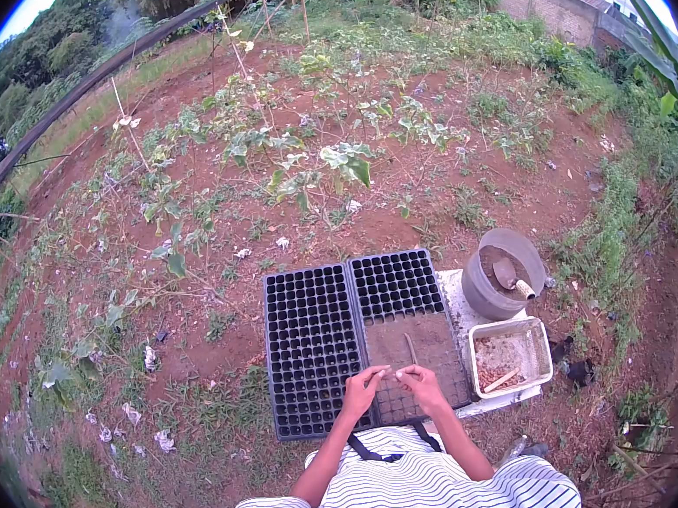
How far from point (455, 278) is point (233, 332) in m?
1.256

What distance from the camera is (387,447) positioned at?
0.438 meters

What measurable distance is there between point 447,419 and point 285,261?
58.78 inches

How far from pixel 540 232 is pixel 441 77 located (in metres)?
2.757

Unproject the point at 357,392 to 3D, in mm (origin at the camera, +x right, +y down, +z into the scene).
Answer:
(37, 289, 503)

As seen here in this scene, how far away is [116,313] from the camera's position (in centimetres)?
42.4

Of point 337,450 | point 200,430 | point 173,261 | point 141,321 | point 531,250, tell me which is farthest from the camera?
point 141,321

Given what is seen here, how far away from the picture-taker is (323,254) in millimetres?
1707

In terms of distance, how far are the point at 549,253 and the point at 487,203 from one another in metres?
0.653

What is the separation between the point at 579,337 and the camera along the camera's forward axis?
1.126 m

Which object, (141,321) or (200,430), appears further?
(141,321)

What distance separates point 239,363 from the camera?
1.399 metres

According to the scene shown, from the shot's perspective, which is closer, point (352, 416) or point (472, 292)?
point (352, 416)

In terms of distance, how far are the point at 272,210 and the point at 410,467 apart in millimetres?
1958

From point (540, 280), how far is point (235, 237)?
1.914 meters

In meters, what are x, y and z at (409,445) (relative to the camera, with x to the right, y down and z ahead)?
(0.149, 0.405, 0.445)

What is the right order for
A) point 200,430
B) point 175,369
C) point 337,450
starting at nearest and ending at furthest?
point 337,450, point 200,430, point 175,369

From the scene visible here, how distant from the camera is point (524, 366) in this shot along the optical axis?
0.662 metres

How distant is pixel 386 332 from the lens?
731 mm

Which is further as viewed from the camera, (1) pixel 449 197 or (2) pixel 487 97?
(2) pixel 487 97

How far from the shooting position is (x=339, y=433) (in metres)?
0.451

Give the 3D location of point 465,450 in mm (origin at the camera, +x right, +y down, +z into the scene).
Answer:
(240, 377, 364)

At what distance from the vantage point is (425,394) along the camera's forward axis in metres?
0.474
